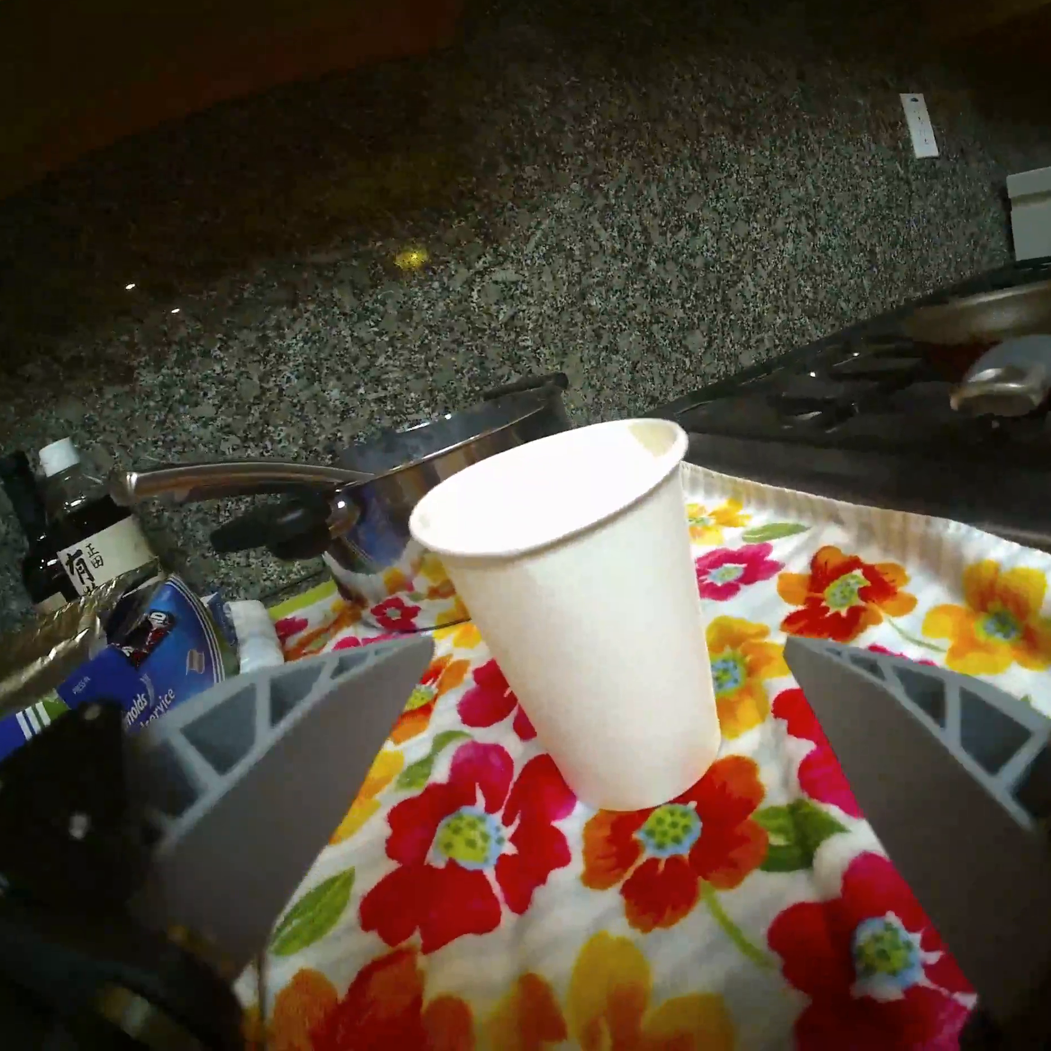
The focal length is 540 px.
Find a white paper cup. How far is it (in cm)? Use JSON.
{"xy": [560, 538], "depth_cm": 11.9}
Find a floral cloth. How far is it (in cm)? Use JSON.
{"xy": [475, 909], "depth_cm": 14.5}
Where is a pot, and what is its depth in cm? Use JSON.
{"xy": [345, 511], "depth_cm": 28.8}
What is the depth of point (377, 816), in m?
0.194
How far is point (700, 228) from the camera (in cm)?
65.9
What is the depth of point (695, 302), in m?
0.673
